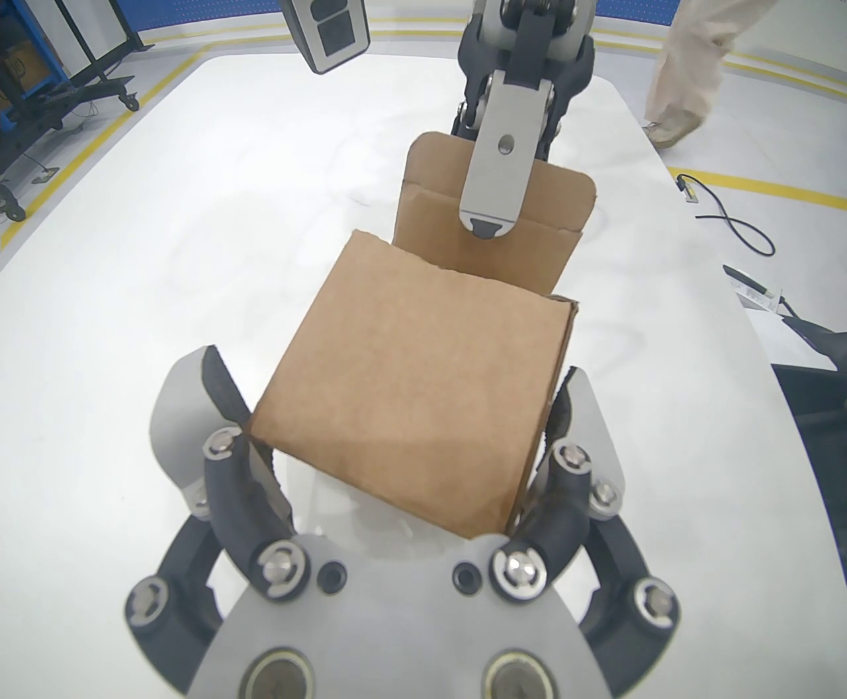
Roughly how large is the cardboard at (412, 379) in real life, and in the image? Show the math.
True size ≈ 8.4 cm
Edges: (294, 336), (542, 428)
Apparent size = √((542 − 294)² + (428 − 336)²) = 265 px
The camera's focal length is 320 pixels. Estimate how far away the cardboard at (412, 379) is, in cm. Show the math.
Distance = focal length × true size / apparent size = 320 × 8.4 / 265 = 10.1 cm
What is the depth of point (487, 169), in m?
0.111
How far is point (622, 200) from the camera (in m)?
0.281
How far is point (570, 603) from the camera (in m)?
0.135
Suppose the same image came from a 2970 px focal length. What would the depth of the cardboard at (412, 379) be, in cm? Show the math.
Distance = focal length × true size / apparent size = 2970 × 8.4 / 265 = 94.1 cm
